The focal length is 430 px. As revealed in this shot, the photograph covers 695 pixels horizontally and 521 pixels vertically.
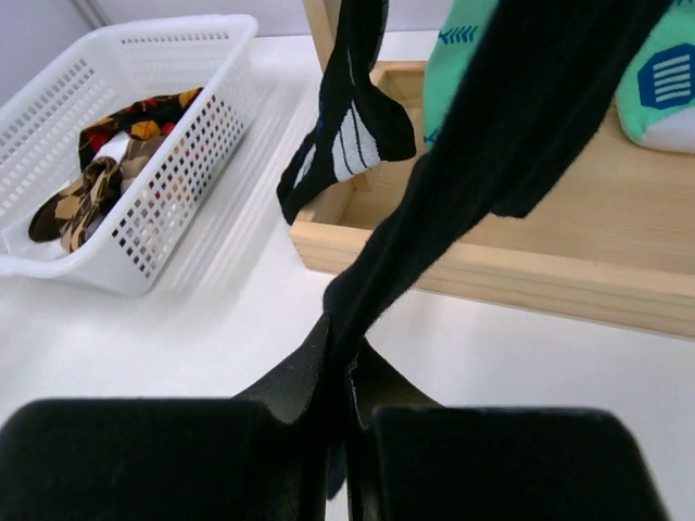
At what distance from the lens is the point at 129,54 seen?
0.540m

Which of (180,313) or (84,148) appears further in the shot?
(84,148)

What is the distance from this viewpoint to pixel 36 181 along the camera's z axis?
1.586ft

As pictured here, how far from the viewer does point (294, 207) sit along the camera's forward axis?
0.357 meters

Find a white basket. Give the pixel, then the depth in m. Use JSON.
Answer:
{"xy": [141, 65], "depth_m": 0.546}

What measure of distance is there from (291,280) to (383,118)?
0.178 m

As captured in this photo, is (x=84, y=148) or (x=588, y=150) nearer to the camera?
(x=588, y=150)

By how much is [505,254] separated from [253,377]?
0.684 ft

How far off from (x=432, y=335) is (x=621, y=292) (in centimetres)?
12.6

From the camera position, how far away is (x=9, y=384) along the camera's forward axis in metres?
0.380

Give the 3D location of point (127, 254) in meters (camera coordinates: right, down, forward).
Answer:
(-0.183, -0.008, 0.352)

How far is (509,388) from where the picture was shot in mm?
286

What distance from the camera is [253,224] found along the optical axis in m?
0.428

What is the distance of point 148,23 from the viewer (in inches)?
20.06

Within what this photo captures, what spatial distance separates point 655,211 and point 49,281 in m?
0.574

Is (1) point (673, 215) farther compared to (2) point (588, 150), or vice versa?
(2) point (588, 150)

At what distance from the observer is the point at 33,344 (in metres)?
0.402

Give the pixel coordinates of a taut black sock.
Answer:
(488, 141)

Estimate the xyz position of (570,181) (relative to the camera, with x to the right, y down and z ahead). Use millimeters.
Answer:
(194, -72, 367)
